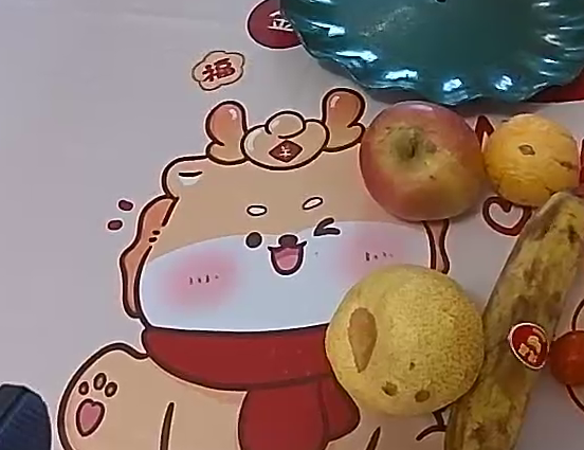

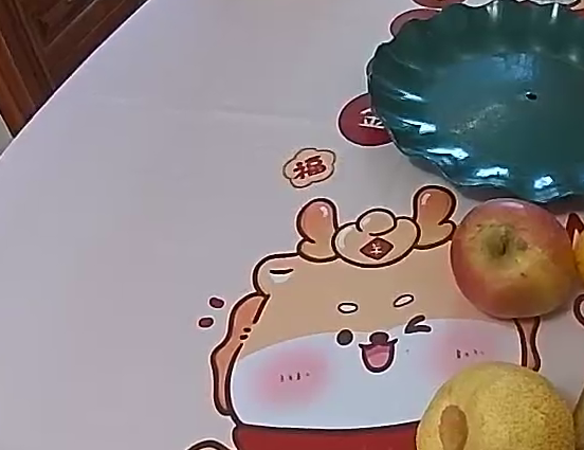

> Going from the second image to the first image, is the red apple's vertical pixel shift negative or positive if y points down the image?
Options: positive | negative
negative
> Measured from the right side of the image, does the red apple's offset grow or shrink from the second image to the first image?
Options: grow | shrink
grow
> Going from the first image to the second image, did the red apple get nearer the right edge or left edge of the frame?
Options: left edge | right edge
right edge
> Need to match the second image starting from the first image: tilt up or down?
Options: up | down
up
